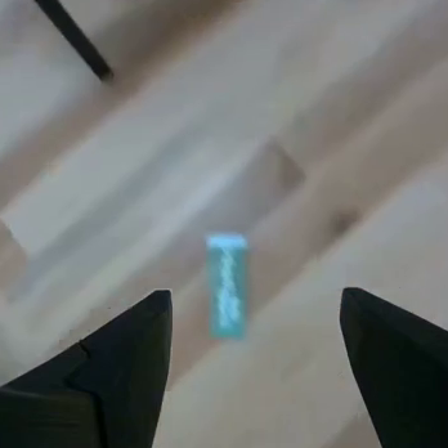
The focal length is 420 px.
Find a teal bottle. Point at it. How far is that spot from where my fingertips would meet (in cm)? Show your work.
Where the fingertips would meet: at (256, 309), depth ≈ 11.0 cm
Teal bottle: at (227, 286), depth ≈ 27.4 cm
Forward = object depth - fingertip depth = 27.4 - 11.0 = 16.4 cm
Right of the fingertips ≈ -0.4 cm
Down from the fingertips ≈ 1.4 cm
Distance = √(forward² + right² + down²) = √(16.4² + (-0.4)² + 1.4²) = 16.5 cm
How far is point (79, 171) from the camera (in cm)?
30.4
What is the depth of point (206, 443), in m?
0.27
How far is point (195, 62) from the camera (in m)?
0.31
